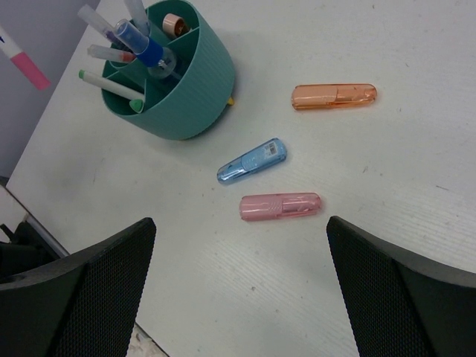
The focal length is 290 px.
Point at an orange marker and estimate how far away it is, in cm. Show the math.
Pixel: (334, 95)
Edges: (291, 97), (376, 94)
Size in the image = √((376 − 291)² + (97 − 94)²) = 85 px
True size ≈ 8.4 cm
Depth = focal length × true size ÷ size in the image = 290 × 8.4 ÷ 85 = 28.7 cm
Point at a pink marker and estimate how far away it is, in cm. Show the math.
Pixel: (280, 206)
Edges: (239, 209), (322, 202)
Size in the image = √((322 − 239)² + (209 − 202)²) = 83 px
True size ≈ 8.6 cm
Depth = focal length × true size ÷ size in the image = 290 × 8.6 ÷ 83 = 30.0 cm
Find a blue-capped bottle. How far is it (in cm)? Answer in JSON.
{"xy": [149, 50], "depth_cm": 26.3}
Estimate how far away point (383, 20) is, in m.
0.30
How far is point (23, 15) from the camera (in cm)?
56.1
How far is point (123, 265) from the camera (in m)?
0.11
